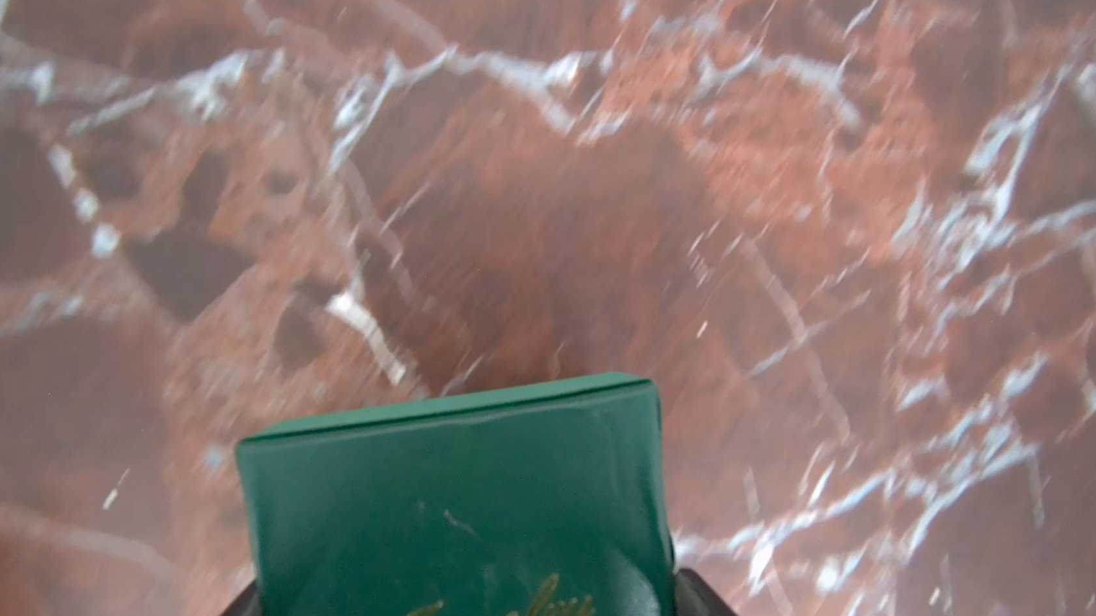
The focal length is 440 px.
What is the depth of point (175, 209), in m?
0.114
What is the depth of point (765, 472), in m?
0.130
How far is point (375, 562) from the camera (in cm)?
8.4
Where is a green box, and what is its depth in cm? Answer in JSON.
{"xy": [465, 559], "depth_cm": 8.6}
